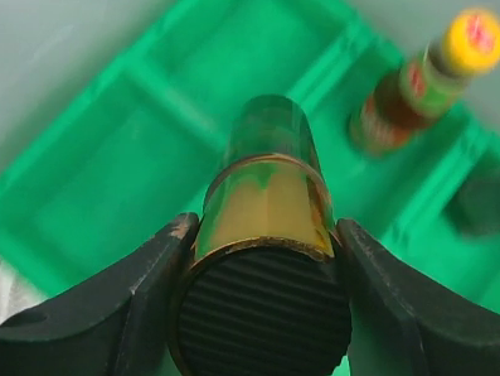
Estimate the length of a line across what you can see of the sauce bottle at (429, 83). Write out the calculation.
Actual size ≈ 3.9 cm
Endpoints: (410, 61), (449, 107)
Size in pixels = √((449 − 410)² + (107 − 61)²) = 60 px
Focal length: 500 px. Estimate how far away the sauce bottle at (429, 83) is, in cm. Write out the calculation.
Distance = focal length × actual size ÷ size in pixels = 500 × 3.9 ÷ 60 = 32.5 cm
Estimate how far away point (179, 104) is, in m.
0.355
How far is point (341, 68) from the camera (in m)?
0.381
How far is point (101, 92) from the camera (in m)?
0.353
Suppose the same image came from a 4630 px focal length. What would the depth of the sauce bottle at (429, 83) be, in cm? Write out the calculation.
Distance = focal length × actual size ÷ size in pixels = 4630 × 3.9 ÷ 60 = 300.9 cm
